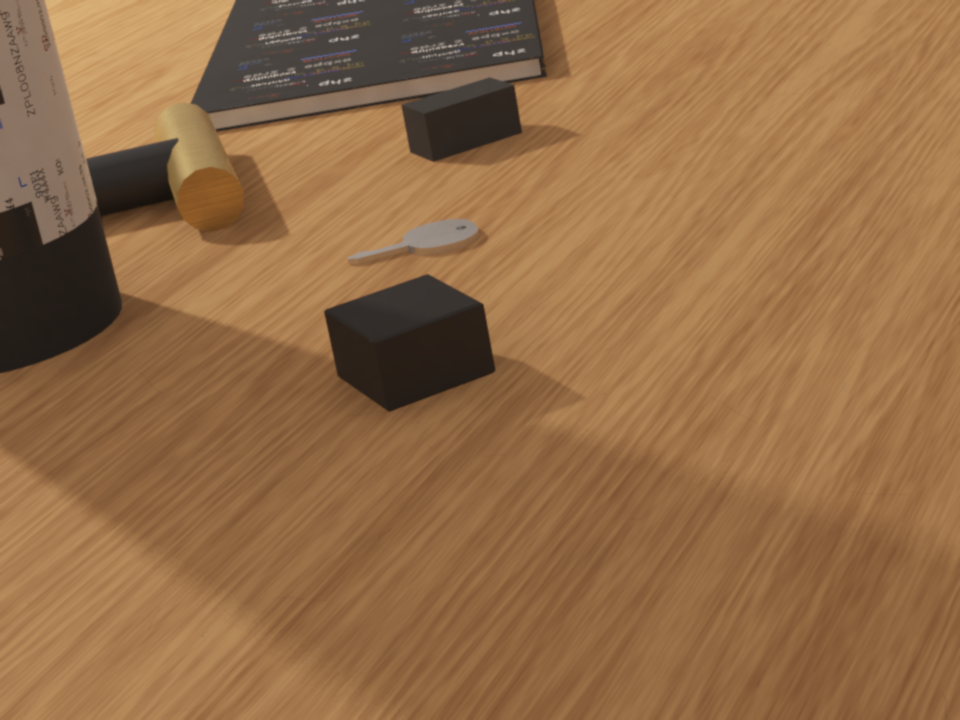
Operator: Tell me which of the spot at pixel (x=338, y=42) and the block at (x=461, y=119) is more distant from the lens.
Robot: Of the pair the spot at pixel (x=338, y=42) and the block at (x=461, y=119), the one farther out is the spot at pixel (x=338, y=42).
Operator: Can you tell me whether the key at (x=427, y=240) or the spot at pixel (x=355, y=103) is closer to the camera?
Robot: Looking at the key at (x=427, y=240) and the spot at pixel (x=355, y=103), what sits nearer the lens is the key at (x=427, y=240).
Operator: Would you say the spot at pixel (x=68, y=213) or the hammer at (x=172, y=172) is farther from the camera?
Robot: Depth comparison of the spot at pixel (x=68, y=213) and the hammer at (x=172, y=172): the farther is the hammer at (x=172, y=172).
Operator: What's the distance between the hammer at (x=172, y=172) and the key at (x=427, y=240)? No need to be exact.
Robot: From the hammer at (x=172, y=172) to the key at (x=427, y=240) it is 135 mm.
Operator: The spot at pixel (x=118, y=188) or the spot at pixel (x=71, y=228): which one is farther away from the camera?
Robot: Of the spot at pixel (x=118, y=188) and the spot at pixel (x=71, y=228), the more distant from the viewpoint is the spot at pixel (x=118, y=188).
